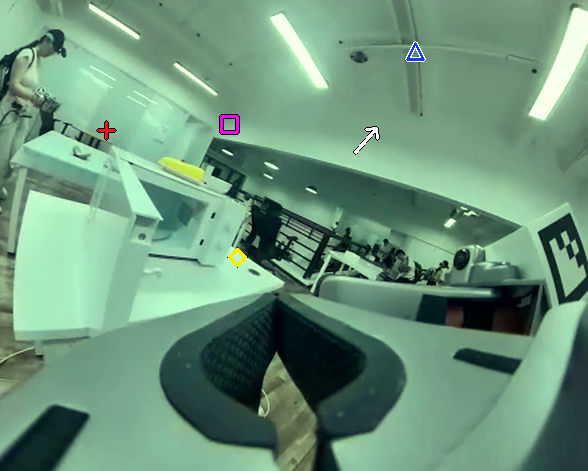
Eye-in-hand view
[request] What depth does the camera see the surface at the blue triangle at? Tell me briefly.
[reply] About 1.57 m from the camera.
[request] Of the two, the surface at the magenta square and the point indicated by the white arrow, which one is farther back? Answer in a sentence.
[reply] It would be the surface at the magenta square.
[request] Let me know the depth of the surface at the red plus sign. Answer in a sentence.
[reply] It's 3.05 m away.
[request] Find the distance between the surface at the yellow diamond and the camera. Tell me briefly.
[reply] Approximately 0.94 m.
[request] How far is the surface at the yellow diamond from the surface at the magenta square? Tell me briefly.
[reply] Around 5.24 m, point to point.
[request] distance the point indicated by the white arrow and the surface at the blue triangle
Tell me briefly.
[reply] Estimated: 1.51 m.
